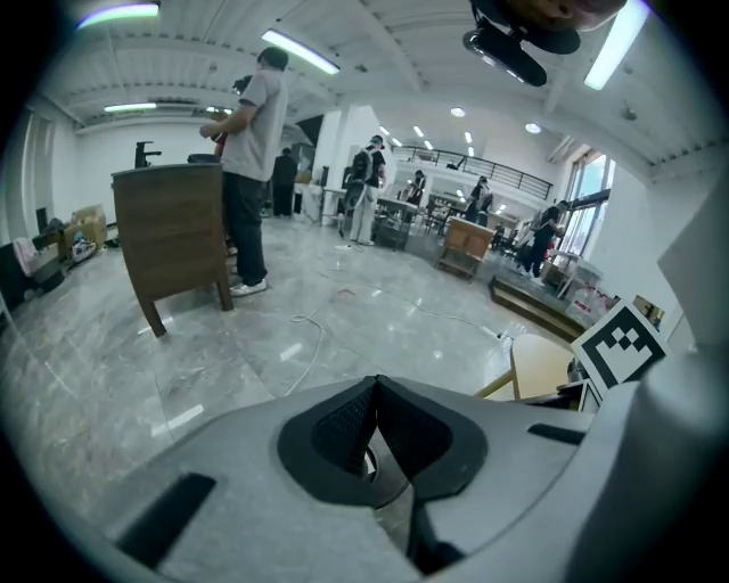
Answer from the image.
The depth of the surface at (429, 310) is 4.3 feet.
The range from the camera to the surface at (341, 237) is 8.9 feet.
The distance between the lens and the surface at (270, 369) is 2.0 feet.
The surface at (373, 302) has a depth from the camera of 4.0 feet.
The picture puts the surface at (267, 297) at a depth of 3.2 feet.
From the viewpoint, the surface at (381, 172) is farther than the surface at (502, 353) by approximately 3.9 feet.
The distance of the surface at (341, 237) from the surface at (267, 297) is about 6.4 feet.
